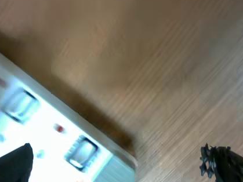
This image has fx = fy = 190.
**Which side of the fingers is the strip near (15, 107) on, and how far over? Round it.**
8 centimetres to the left

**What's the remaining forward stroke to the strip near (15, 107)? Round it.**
4 centimetres

